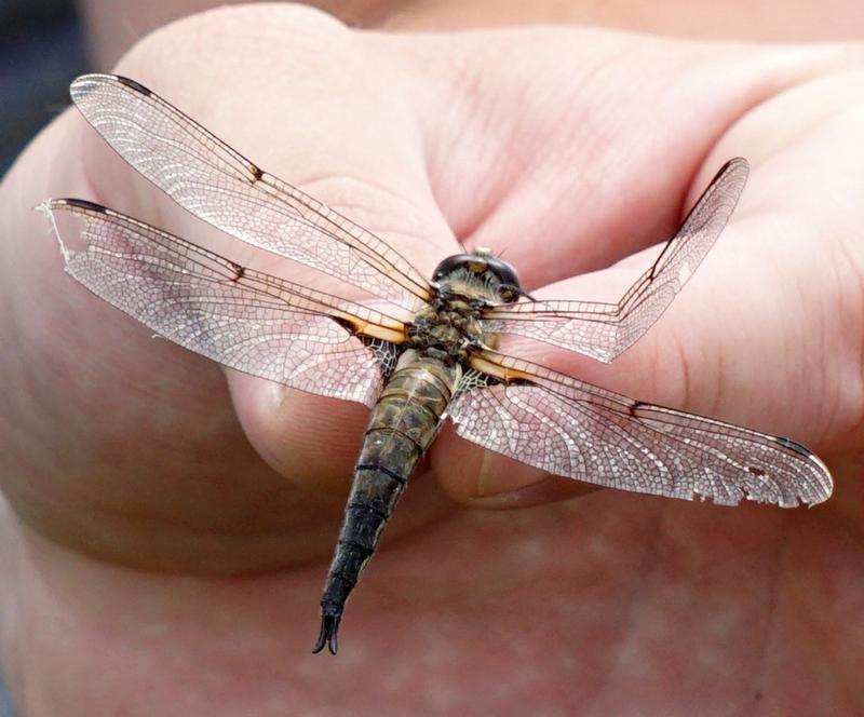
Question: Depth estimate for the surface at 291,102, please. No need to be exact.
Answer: 15 cm

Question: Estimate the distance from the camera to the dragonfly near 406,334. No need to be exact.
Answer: 13 cm

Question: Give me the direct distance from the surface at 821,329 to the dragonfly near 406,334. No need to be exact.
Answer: 4 cm

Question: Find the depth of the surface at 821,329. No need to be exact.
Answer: 13 cm

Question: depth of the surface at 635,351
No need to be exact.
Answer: 12 cm

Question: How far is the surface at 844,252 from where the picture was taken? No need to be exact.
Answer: 13 cm

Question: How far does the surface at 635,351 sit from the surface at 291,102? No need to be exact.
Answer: 5 cm

